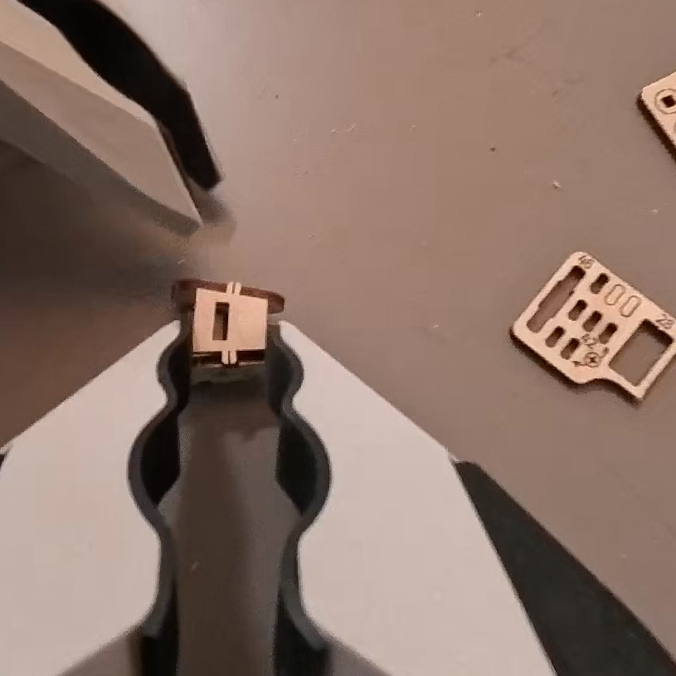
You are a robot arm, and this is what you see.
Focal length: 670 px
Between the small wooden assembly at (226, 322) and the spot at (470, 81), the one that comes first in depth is the small wooden assembly at (226, 322).
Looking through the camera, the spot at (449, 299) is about 18.0 cm away.
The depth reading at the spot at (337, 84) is 19.2 cm.
